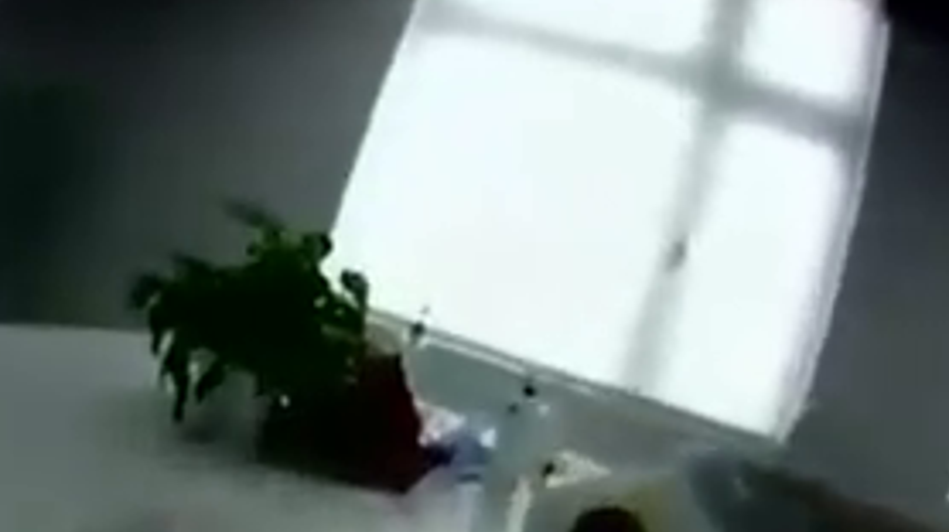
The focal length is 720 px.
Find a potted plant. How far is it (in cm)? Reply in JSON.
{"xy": [264, 322], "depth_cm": 99.5}
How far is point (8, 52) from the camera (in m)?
2.815
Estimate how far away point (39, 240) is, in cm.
282.8
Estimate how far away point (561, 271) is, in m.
2.498
